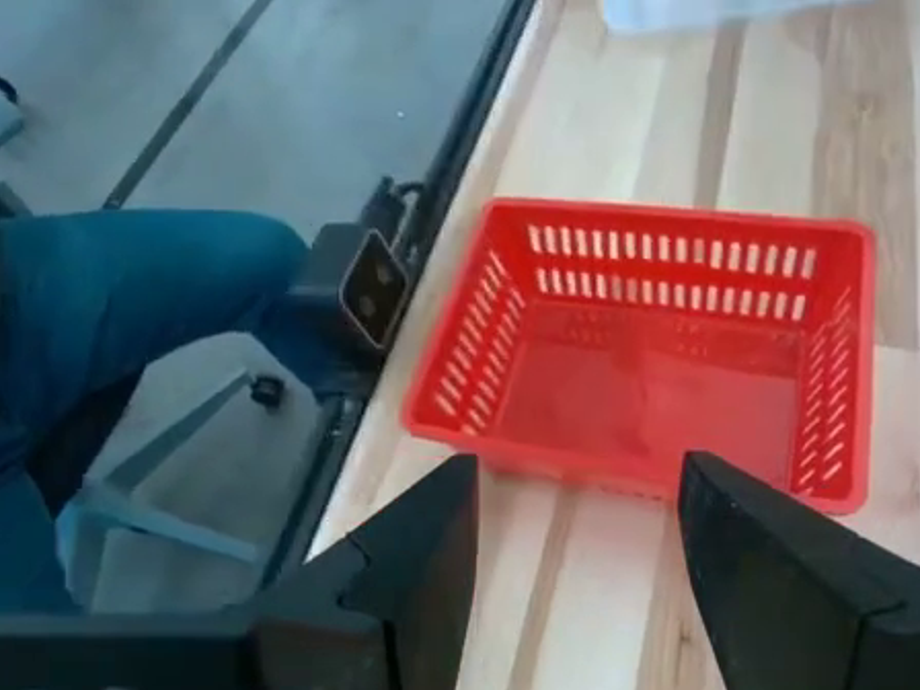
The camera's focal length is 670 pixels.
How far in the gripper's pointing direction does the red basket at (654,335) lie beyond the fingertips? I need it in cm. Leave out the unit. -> 18.5
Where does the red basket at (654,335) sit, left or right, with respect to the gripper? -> right
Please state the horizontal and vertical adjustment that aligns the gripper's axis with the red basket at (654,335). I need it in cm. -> right 5.1, down 3.3
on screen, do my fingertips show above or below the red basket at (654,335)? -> below
